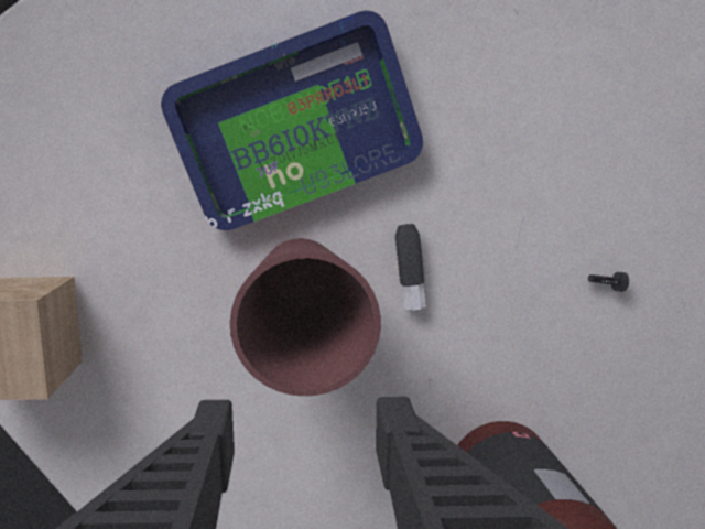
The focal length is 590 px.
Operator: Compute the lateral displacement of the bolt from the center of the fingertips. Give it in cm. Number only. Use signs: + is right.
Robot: 18.6
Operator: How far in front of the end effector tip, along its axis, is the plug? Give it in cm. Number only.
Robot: 18.9
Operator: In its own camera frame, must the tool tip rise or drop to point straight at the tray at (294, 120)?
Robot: up
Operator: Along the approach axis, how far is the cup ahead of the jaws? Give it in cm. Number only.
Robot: 18.1
